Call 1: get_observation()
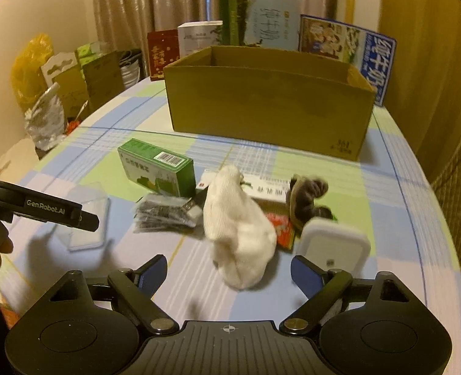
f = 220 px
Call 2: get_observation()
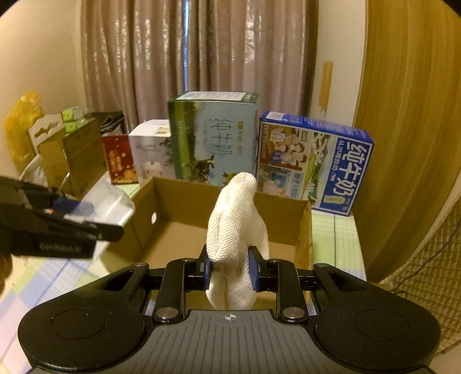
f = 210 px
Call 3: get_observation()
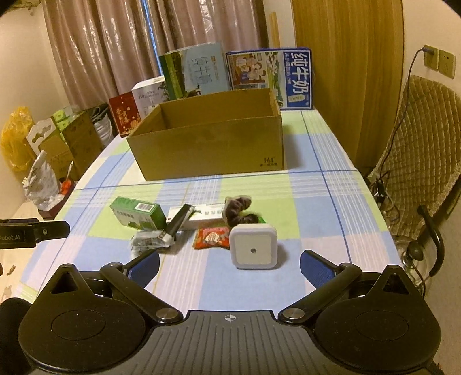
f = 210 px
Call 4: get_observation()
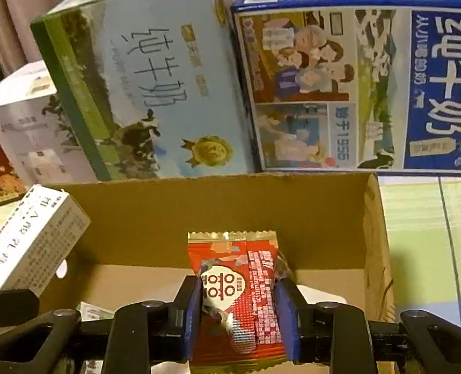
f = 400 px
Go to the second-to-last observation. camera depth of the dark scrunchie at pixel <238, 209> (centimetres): 33.4
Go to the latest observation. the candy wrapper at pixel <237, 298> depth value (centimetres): 14.0
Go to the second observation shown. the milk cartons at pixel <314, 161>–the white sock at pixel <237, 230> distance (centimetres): 44.0
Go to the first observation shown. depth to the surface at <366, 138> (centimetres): 41.4
